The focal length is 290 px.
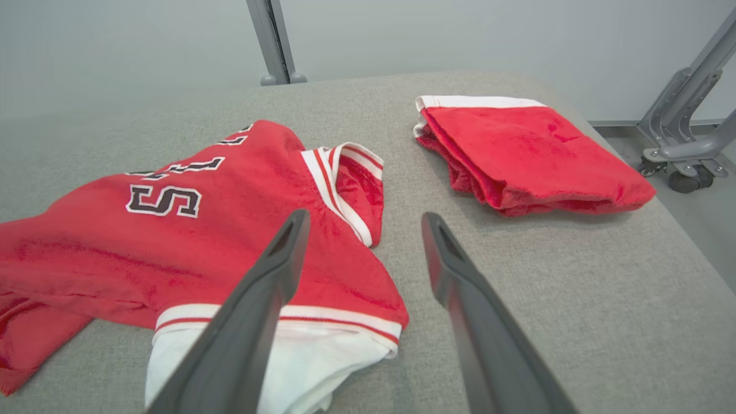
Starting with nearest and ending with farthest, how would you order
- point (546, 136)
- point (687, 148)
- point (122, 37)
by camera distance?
point (546, 136) < point (122, 37) < point (687, 148)

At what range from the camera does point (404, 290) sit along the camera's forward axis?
204 mm

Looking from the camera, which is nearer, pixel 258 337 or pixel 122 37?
pixel 258 337

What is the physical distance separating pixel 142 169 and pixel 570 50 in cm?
85.0

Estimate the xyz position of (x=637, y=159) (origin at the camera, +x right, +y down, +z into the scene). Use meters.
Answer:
(0.753, -0.132, 0.771)

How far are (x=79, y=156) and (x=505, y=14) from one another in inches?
29.89

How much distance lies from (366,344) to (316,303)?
37 mm

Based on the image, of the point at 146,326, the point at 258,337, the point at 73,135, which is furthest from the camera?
the point at 73,135

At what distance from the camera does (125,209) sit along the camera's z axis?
0.20 metres

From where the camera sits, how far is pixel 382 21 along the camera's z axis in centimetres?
59.0

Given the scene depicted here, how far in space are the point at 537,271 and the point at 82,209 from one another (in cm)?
33.8

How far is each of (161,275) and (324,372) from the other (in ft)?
0.44

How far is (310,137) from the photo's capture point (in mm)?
310

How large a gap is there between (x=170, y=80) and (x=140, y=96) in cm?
9.8

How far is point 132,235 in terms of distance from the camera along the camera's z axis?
0.19 meters

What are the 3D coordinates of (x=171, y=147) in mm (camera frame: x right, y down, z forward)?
(-216, -66, 311)

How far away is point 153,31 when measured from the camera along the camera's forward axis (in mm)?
574

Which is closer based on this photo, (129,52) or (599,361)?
(599,361)

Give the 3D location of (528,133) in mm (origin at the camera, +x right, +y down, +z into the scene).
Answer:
(146, -67, 257)

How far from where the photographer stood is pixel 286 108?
35.7 centimetres

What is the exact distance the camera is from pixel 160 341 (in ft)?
0.53

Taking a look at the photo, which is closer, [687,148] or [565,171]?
[565,171]

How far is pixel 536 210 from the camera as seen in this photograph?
22.7 centimetres
